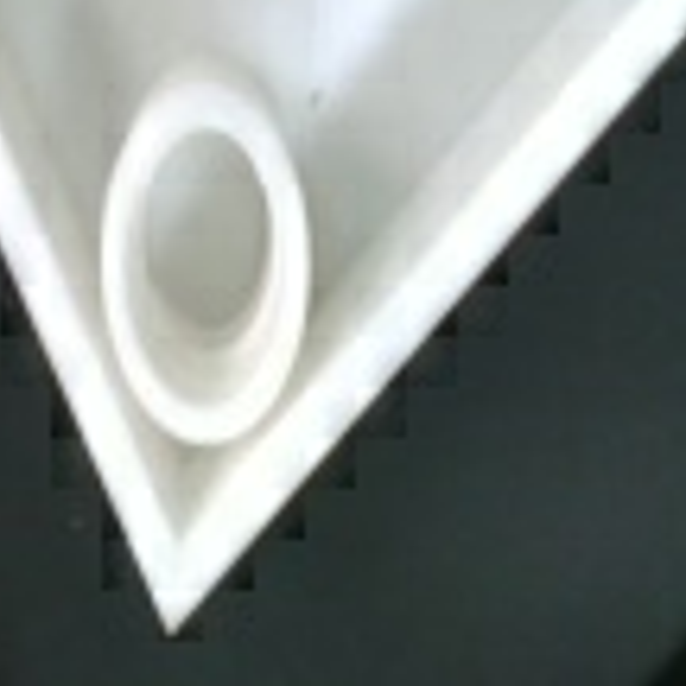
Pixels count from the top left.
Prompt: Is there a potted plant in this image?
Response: No

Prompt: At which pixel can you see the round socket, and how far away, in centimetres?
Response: column 212, row 276, 18.5 centimeters

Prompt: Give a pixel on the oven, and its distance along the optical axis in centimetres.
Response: This photo doesn't show any oven.

